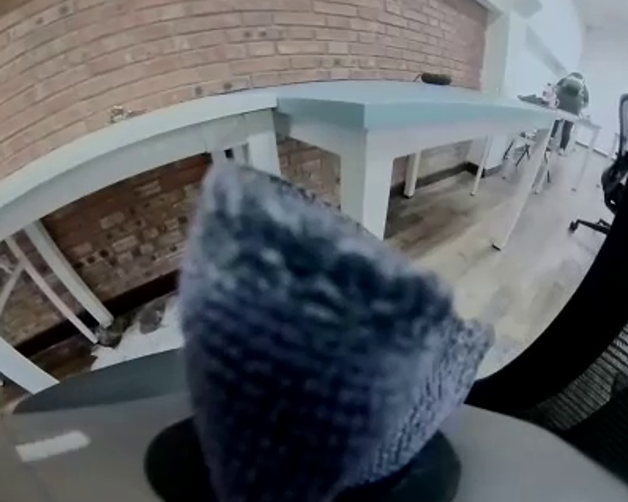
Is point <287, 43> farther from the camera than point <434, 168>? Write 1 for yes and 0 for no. 0
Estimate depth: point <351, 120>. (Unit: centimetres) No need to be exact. 24
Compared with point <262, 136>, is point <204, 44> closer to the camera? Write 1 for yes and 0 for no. 0
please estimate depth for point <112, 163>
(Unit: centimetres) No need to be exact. 28
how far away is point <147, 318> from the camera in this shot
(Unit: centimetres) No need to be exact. 81
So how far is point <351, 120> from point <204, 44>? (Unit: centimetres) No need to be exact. 83
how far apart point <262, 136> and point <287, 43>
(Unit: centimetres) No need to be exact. 75
